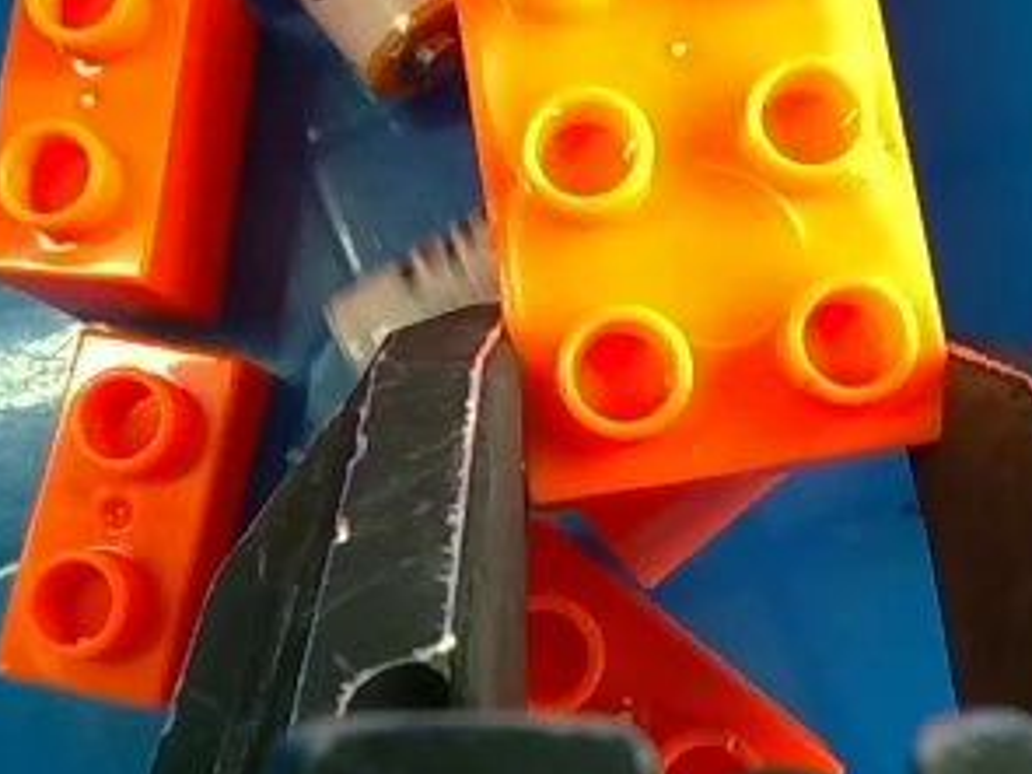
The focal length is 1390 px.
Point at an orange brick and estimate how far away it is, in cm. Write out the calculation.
Location: (680, 78)
Opposite edges: (474, 107), (882, 43)
Apparent span = √((882 − 474)² + (107 − 43)²) = 413 px
Real span ≈ 3.0 cm
Distance from the camera = focal length × real span ÷ apparent span = 1390 × 3.0 ÷ 413 = 10.1 cm
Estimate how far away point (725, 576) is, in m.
0.111
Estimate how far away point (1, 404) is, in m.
0.133
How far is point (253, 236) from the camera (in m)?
0.131
